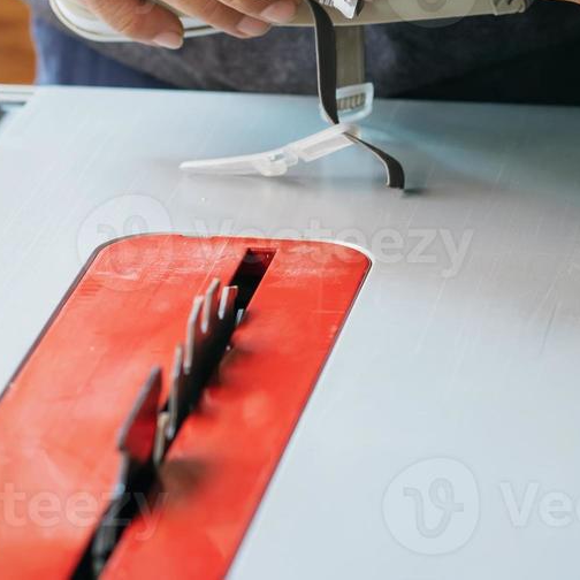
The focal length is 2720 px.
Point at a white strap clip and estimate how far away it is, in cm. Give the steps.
Pixel: (276, 155)
Edges: (183, 170), (355, 131)
Span in pixels = sqrt((355 - 183)^2 + (170 - 131)^2) = 176 px
True span ≈ 6.8 cm
Depth = focal length * true span / span in pixels = 2720 * 6.8 / 176 = 105.1 cm
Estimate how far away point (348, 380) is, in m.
0.91
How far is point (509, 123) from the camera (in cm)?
110.8
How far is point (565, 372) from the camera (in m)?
0.91
